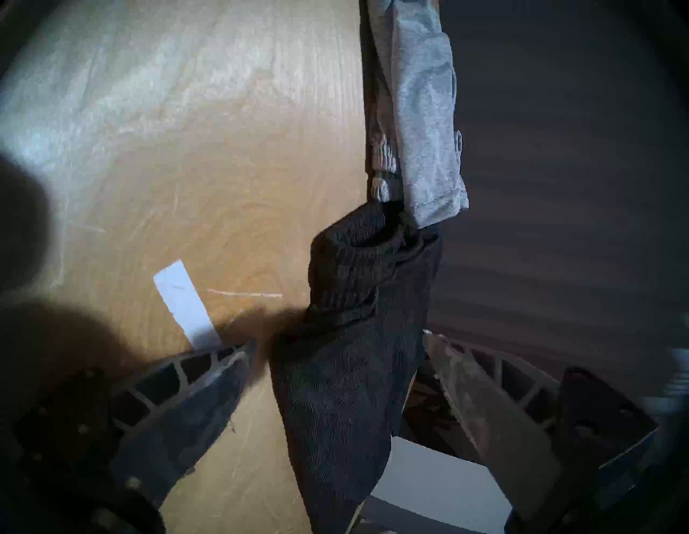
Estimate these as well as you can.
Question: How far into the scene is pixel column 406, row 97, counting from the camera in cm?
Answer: 16.1 cm

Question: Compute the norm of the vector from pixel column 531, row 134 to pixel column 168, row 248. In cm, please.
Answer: 103.5 cm

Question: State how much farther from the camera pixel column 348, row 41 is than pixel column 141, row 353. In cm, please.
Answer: 6.6 cm

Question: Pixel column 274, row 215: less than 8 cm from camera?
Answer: no

